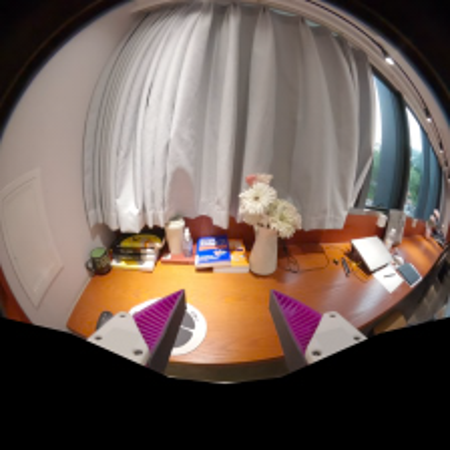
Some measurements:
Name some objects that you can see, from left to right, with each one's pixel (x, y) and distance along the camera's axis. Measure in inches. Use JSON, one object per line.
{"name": "green mug", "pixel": [99, 262], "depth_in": 22.9}
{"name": "black computer mouse", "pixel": [103, 318], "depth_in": 15.6}
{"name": "clear plastic bottle", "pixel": [187, 246], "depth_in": 28.9}
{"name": "round white mat", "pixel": [191, 332], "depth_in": 17.7}
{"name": "blue book", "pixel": [215, 250], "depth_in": 30.3}
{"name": "white flower", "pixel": [252, 219], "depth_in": 24.3}
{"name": "white flower", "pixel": [256, 199], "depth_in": 22.5}
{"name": "white flower vase", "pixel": [264, 254], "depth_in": 27.0}
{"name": "white flower", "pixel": [284, 219], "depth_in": 22.4}
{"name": "black cable", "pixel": [292, 266], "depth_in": 30.2}

